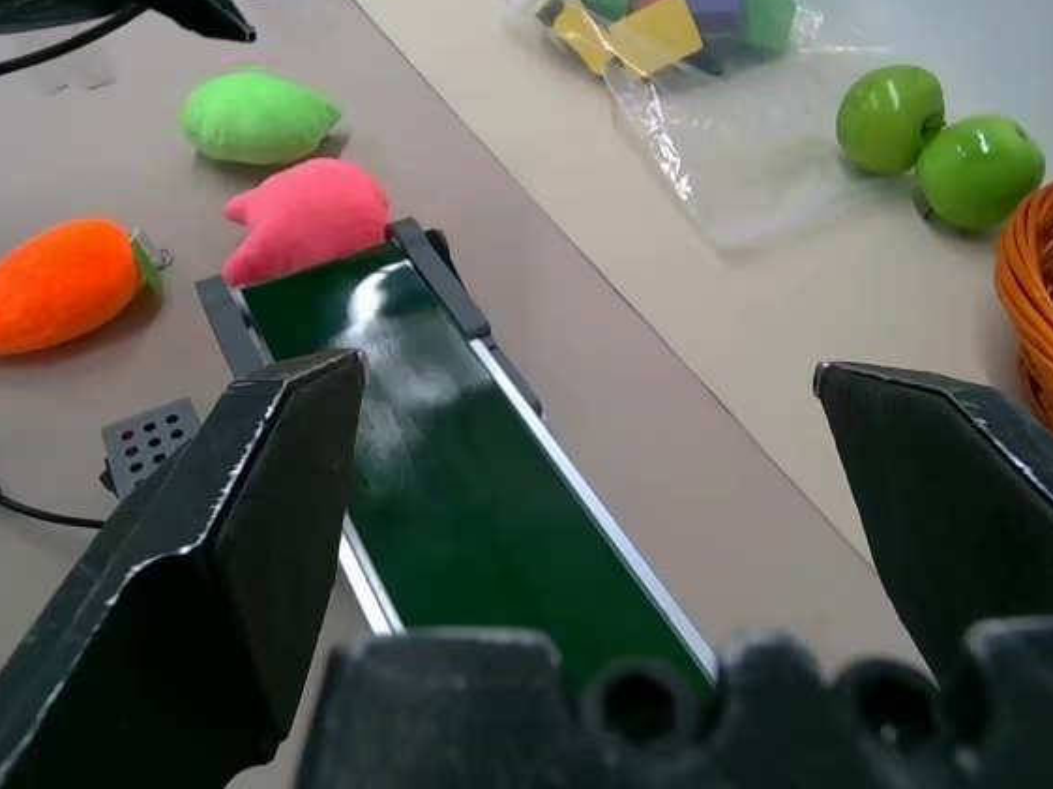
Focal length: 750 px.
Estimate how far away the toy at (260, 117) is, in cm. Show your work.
Physical size: about 10.2 cm
Edges: (182, 117), (340, 117)
Size in the image = 340 - 182 = 158 px
Depth = focal length * physical size / size in the image = 750 * 10.2 / 158 = 48.4 cm
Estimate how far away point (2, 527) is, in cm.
31.7
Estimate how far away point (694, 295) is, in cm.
46.1
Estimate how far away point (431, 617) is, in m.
0.243
